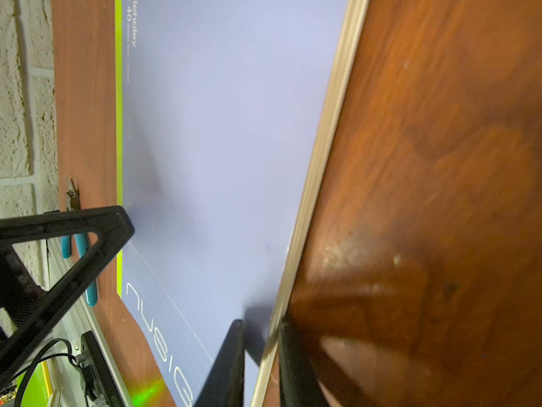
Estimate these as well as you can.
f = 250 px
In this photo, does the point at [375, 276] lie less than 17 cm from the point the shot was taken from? yes
